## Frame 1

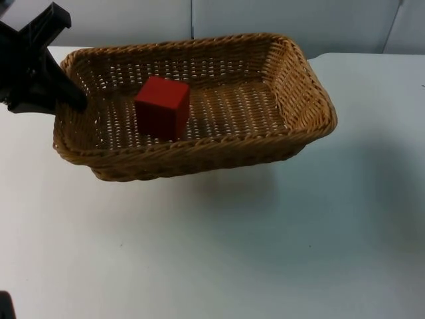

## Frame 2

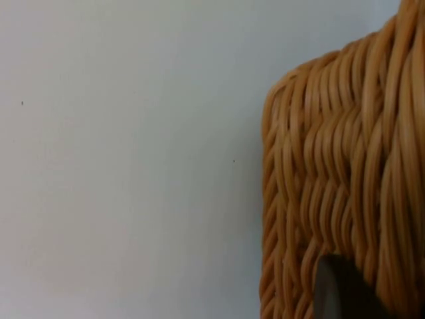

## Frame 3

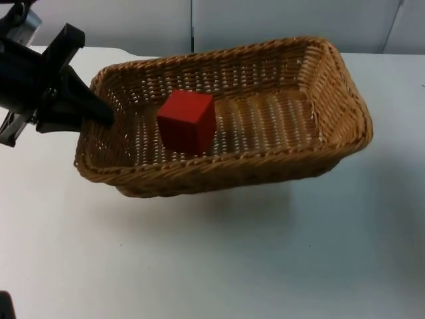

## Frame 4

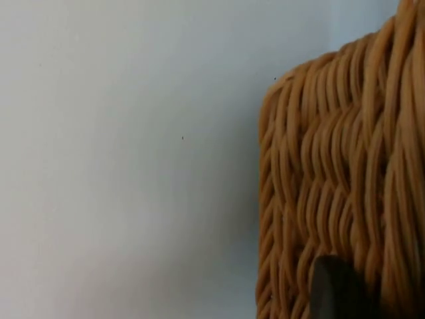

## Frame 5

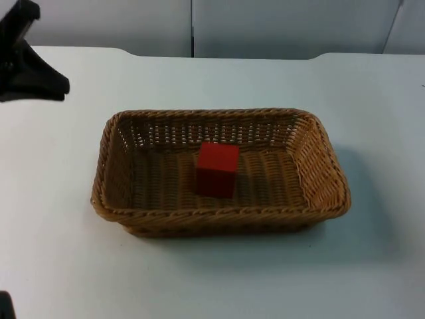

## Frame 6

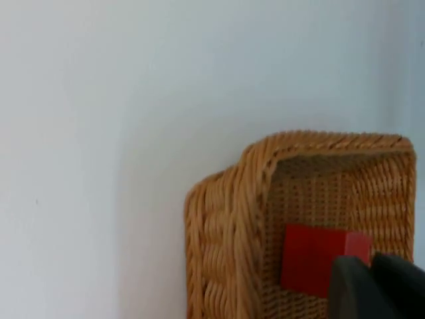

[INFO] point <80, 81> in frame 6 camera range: 8 inches
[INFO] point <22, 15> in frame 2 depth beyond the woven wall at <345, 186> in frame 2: 2 inches
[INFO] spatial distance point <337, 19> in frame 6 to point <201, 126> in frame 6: 9 inches
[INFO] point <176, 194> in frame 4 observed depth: 8 inches
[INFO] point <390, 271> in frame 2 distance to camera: 4 inches
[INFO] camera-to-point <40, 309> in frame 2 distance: 7 inches
